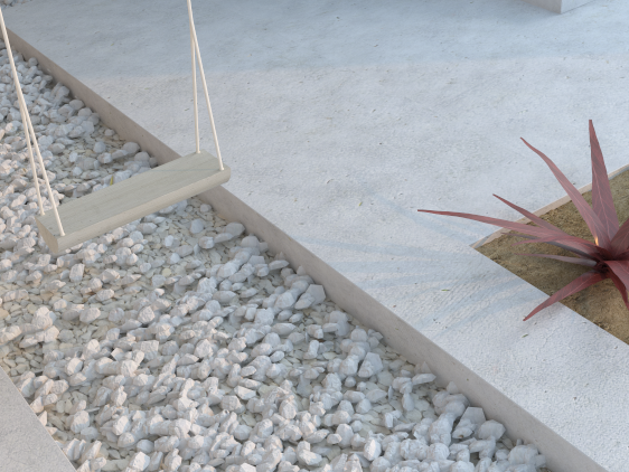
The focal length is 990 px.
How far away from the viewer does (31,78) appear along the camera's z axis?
12.5 feet

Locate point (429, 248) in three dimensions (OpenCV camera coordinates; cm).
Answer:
(30, 3, 263)

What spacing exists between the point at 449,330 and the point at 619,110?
4.02ft

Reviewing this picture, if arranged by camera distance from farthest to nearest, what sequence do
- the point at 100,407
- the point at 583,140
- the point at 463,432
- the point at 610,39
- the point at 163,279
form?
the point at 610,39
the point at 583,140
the point at 163,279
the point at 100,407
the point at 463,432

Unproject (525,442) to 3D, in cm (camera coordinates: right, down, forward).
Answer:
(46, 45, 216)

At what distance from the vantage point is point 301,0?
13.5ft

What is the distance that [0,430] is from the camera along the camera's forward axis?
7.30 ft

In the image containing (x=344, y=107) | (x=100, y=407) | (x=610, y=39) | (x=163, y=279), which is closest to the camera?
(x=100, y=407)

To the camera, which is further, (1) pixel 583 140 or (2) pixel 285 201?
(1) pixel 583 140

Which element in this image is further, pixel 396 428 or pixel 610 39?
pixel 610 39

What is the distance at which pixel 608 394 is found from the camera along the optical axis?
84.7 inches

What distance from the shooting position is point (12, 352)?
2.53 meters

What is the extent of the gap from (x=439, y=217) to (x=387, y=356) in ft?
1.58

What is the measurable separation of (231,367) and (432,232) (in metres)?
0.68

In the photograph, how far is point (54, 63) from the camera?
3768mm

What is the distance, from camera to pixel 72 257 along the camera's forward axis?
2837mm

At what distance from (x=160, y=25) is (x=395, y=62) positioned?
1.03 m

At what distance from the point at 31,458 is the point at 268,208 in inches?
40.1

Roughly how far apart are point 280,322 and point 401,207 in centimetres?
50

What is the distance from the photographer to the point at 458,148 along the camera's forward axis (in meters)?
3.05

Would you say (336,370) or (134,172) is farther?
(134,172)

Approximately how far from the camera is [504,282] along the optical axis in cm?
249

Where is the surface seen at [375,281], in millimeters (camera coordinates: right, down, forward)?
(154, 116, 2522)
